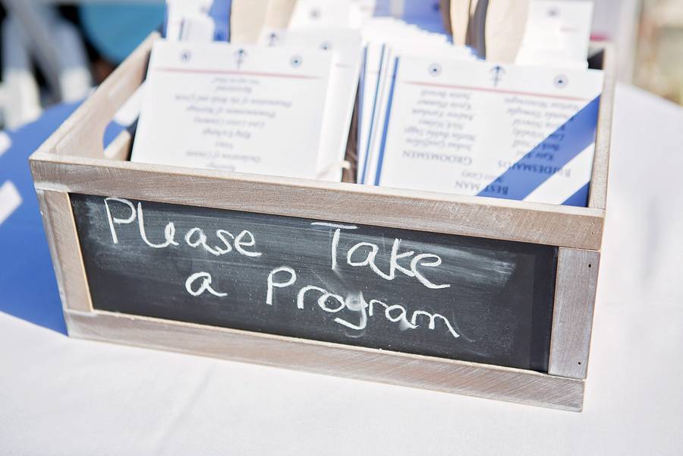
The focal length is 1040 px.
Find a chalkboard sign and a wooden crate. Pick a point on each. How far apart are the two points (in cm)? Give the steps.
Chalkboard sign: pixel (321, 281), depth ≈ 57.7 cm
Wooden crate: pixel (322, 204), depth ≈ 55.6 cm
Gap in the image plane ≈ 4.3 cm
Depth gap = 57.7 − 55.6 = 2.1 cm
Distance = √(gap in the image plane² + depth gap²) = √(4.3² + 2.1²) = 4.8 cm
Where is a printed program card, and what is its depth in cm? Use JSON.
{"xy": [489, 130], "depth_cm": 63.1}
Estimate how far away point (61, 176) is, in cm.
58.7
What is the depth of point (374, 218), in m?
0.55
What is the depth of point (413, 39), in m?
0.68
